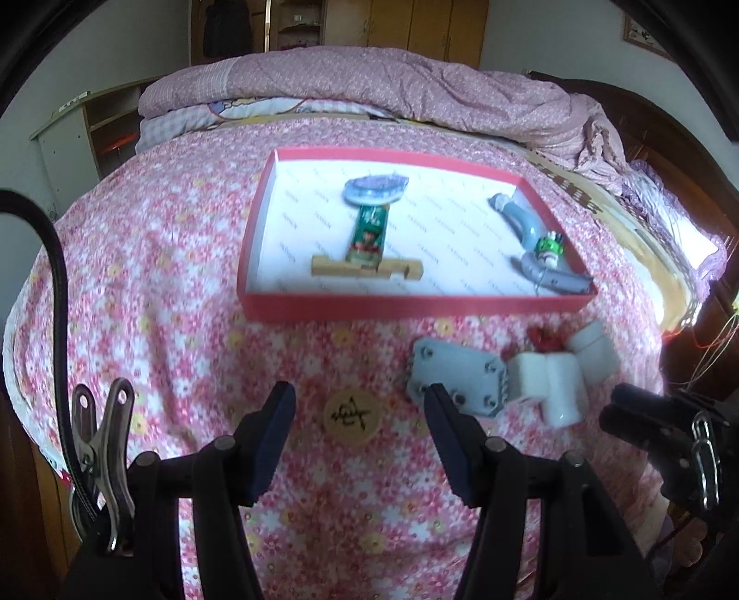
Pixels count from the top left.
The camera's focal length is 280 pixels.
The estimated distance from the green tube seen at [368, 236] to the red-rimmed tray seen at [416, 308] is 6.0 centimetres.
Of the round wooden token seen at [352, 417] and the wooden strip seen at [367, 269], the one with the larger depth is the wooden strip.
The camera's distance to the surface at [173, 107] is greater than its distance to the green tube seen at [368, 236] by 30.8 centimetres.
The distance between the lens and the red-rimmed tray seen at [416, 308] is 16.8 centimetres.
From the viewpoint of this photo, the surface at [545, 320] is 19.9 centimetres away.
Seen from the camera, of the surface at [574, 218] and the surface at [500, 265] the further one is the surface at [574, 218].
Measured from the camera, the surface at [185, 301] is 17.3 centimetres away.
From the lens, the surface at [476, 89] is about 55.6 centimetres away.
